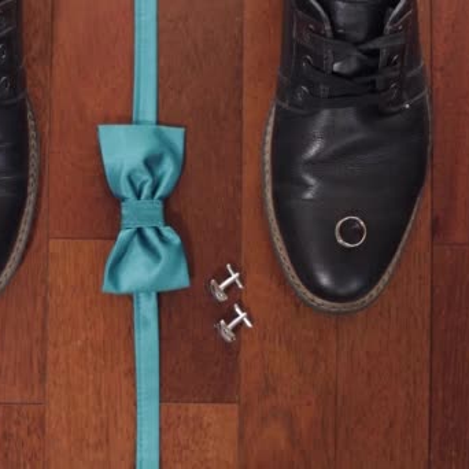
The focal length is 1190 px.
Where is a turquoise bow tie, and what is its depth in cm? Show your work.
Position in the image: (143, 207)
Edge pixels: (140, 125), (147, 291)
Apparent size = sqrt((147 - 140)^2 + (291 - 125)^2) = 166 px
Physical size ≈ 11.2 cm
Depth = focal length * physical size / apparent size = 1190 * 11.2 / 166 = 80.3 cm
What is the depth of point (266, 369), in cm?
81.4
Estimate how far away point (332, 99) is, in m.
0.776
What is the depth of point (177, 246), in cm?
80.2
